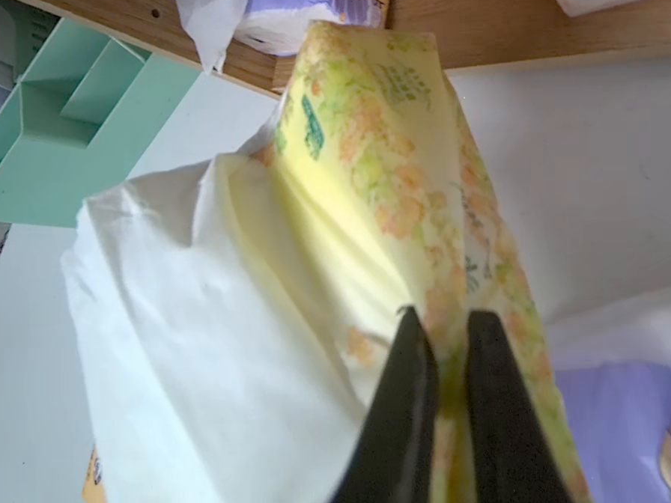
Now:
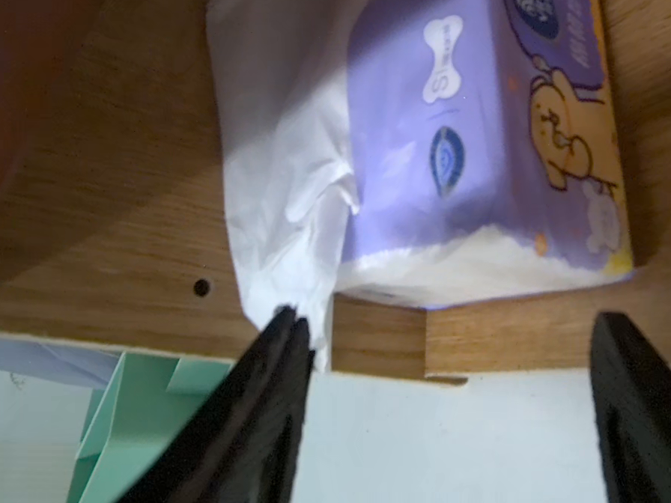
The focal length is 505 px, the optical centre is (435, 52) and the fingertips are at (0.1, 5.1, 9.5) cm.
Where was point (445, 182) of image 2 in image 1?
out of view
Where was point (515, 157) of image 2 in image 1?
out of view
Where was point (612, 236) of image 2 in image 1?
[375, 23]
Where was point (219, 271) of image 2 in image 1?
[165, 7]
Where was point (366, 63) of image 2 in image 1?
out of view
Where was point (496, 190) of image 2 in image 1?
out of view
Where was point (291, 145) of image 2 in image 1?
out of view
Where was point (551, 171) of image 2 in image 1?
out of view
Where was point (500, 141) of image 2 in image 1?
out of view
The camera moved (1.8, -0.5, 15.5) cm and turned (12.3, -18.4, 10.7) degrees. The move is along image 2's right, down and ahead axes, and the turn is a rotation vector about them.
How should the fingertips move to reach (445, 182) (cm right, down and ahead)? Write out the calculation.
Same point in image 1: out of view, so can't triangulate
Depth by eye ≈ 11.8 cm
Right of the camera ≈ 0.2 cm
Down from the camera ≈ 2.8 cm
Offset = (right, down, depth) - fingertips = (0.2, 2.8, 11.8) - (0.1, 5.1, 9.5) = (0.1, -2.3, 2.3) cm
Would closing now pinch that exact spot? no
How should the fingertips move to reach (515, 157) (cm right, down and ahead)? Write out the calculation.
Same point in image 1: out of view, so can't triangulate
Depth by eye ≈ 11.5 cm
Right of the camera ≈ 1.8 cm
Down from the camera ≈ 2.2 cm
Offset = (right, down, depth) - fingertips = (1.8, 2.2, 11.5) - (0.1, 5.1, 9.5) = (1.7, -2.9, 2.0) cm
Would closing now pinch that exact spot? no
